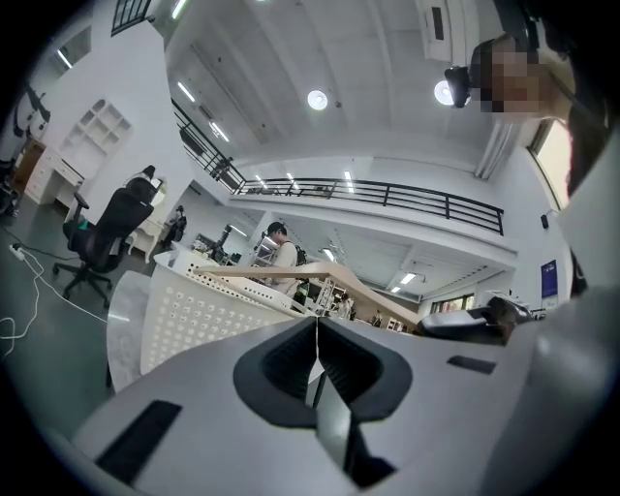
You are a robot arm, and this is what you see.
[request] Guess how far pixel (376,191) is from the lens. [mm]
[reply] roughly 3055 millimetres
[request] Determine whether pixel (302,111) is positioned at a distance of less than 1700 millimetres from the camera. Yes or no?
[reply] no
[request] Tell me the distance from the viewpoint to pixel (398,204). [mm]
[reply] roughly 2770 millimetres
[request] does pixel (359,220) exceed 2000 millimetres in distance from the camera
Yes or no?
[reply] yes
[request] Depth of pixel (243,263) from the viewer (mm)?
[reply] roughly 3214 millimetres
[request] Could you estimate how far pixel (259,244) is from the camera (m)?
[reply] roughly 3.454 metres
